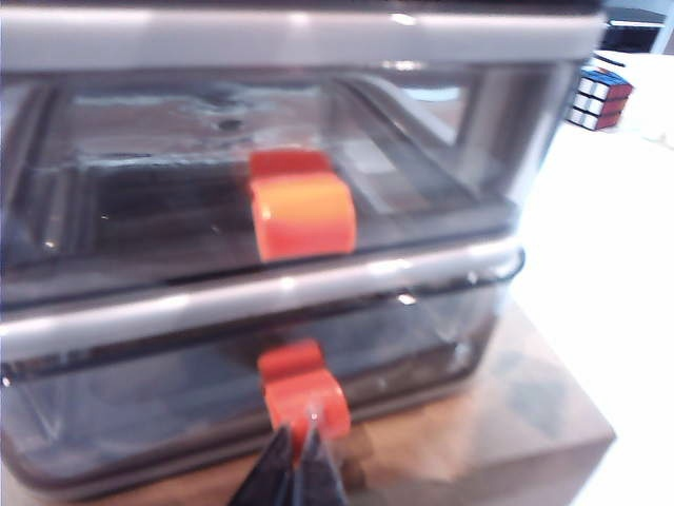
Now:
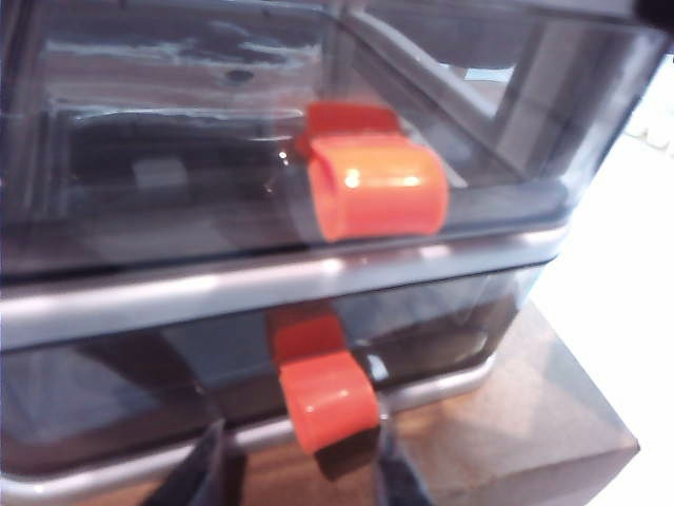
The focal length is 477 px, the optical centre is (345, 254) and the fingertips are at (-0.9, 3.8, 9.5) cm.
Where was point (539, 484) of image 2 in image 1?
[521, 476]
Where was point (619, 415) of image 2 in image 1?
[598, 408]
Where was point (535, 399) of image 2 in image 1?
[519, 400]
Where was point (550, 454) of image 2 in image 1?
[528, 447]
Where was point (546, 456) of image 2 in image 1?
[524, 449]
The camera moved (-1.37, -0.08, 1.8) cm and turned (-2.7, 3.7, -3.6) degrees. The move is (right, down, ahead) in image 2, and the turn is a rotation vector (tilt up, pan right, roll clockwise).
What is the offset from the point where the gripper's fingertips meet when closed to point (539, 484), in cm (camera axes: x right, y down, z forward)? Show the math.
Same point in image 1: (521, 476)
Lens distortion: small
Corrected for the turn = (521, 476) rotated by (2.7, -3.7, 3.6) degrees = (471, 454)
Parallax in x = 471 − 539 = -68 px
Pixels from centre = 471 − 345 = 126 px
Depth = (focal length × move right − pixels from centre × move ahead) / parallax = (477 × (-1.37) − 126 × 1.8) / (-68) = (-653.49 − 226.8) / (-68) = -880.29 / (-68) = 12.9 cm
Right of the camera = (x − centre x) × depth / focal length = (539 − 345) × 12.9 / 477 = 5.2 cm
Down from the camera = (y − centre y) × depth / focal length = (484 − 254) × 12.9 / 477 = 6.2 cm
Offset = (right, down, depth) − fingertips = (5.2, 6.2, 12.9) − (-0.9, 3.8, 9.5) = (6.1, 2.4, 3.4) cm
Would closing now pinch that exact spot? no
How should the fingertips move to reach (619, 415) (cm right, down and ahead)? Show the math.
Same point in image 1: (598, 408)
Lens distortion: small
Corrected for the turn = (598, 408) rotated by (2.7, -3.7, 3.6) degrees = (548, 393)
Parallax in x = 548 − 619 = -71 px
Pixels from centre = 548 − 345 = 203 px
Depth = (focal length × move right − pixels from centre × move ahead) / parallax = (477 × (-1.37) − 203 × 1.8) / (-71) = (-653.49 − 365.4) / (-71) = -1018.89 / (-71) = 14.4 cm
Right of the camera = (x − centre x) × depth / focal length = (619 − 345) × 14.4 / 477 = 8.3 cm
Down from the camera = (y − centre y) × depth / focal length = (415 − 254) × 14.4 / 477 = 4.9 cm
Offset = (right, down, depth) − fingertips = (8.3, 4.9, 14.4) − (-0.9, 3.8, 9.5) = (9.2, 1.1, 4.9) cm
Would closing now pinch that exact spot? no
